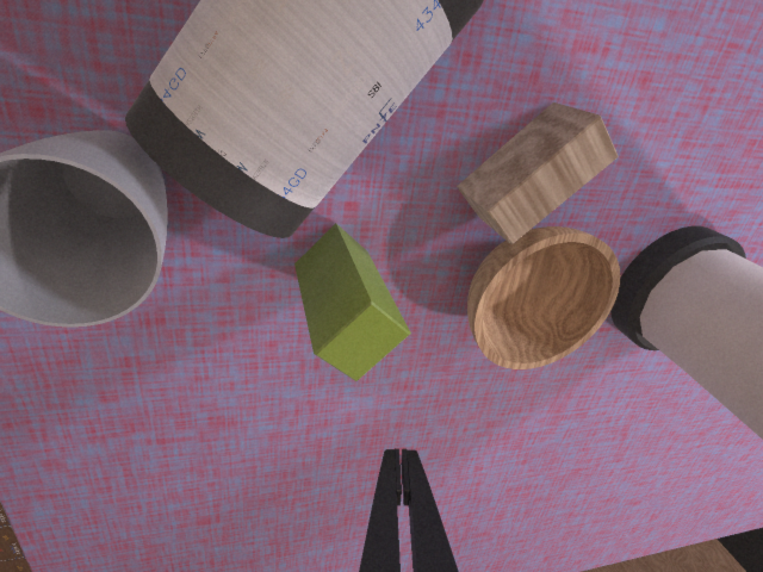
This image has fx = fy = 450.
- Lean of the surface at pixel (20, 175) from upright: 8 degrees
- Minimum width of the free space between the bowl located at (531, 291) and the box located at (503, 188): 0.2 inches
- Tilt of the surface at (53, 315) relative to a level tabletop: 88 degrees
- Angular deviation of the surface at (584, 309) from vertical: 14 degrees
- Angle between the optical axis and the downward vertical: 34 degrees
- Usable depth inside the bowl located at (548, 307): 1.3 inches
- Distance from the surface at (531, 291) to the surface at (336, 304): 5.8 inches
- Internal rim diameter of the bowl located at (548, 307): 3.0 inches
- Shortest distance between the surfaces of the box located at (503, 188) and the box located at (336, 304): 2.3 inches
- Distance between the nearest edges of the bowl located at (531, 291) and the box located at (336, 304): 2.0 inches
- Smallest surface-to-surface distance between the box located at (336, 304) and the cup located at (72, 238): 2.4 inches
